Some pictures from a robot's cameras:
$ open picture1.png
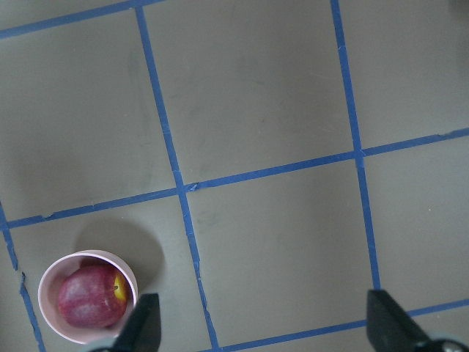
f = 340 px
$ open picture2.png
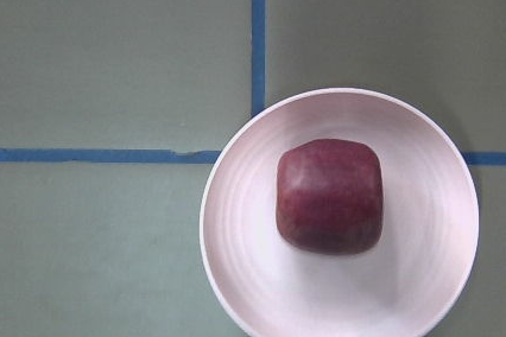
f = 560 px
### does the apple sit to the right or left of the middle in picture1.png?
Left.

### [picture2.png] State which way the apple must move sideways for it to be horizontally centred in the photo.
Left.

